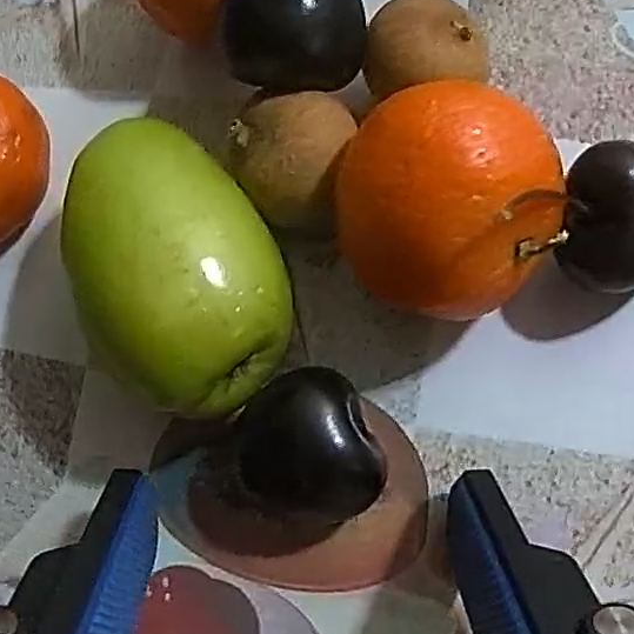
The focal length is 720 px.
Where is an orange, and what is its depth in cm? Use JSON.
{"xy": [452, 181], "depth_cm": 10.5}
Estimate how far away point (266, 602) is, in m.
0.129
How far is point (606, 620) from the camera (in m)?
0.068
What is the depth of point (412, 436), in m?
0.133
